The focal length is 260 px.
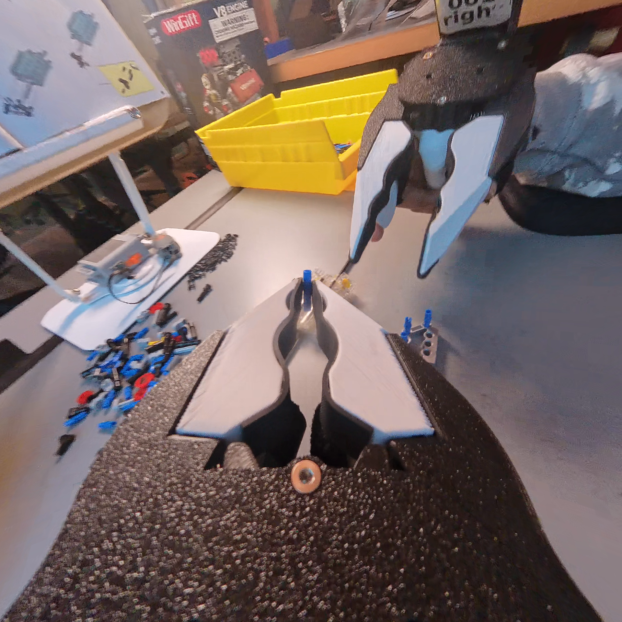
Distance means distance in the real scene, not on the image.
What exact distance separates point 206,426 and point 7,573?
23.9 centimetres

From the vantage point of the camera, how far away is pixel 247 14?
0.50 metres

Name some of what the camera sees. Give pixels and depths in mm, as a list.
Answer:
- grey beam [424, 339]: 200 mm
- small blue pin [307, 280]: 142 mm
- yellow bin [286, 148]: 380 mm

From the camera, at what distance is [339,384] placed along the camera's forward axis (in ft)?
0.25

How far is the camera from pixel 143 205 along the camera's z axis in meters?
0.37

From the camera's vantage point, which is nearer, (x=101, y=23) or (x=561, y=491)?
(x=561, y=491)

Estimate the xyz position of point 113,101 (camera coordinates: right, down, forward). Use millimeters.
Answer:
(-211, -223, 279)

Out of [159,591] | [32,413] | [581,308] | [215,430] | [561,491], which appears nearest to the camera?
[159,591]

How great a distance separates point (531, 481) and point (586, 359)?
92 mm

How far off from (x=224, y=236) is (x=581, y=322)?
0.41 meters

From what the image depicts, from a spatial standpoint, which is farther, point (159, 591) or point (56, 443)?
point (56, 443)

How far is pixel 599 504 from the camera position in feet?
0.41

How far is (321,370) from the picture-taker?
0.21 metres

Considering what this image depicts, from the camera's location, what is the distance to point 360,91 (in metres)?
0.45

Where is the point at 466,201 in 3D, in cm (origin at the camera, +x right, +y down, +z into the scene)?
(9.0, -6.3, 15.0)

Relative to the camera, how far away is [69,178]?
4.722 ft

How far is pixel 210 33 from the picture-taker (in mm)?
481

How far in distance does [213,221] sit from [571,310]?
46.8 cm
